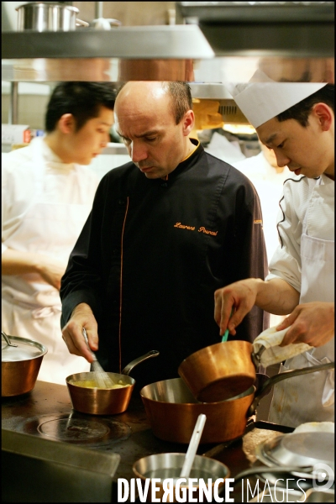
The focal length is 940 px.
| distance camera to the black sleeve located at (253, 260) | 2.7 metres |
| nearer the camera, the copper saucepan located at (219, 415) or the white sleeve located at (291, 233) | the copper saucepan |
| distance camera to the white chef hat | 2.2 metres |
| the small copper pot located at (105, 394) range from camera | 2.2 metres |
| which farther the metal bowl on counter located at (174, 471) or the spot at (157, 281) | the spot at (157, 281) |
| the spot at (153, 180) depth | 2.8 metres |
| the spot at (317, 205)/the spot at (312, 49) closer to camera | the spot at (312, 49) |
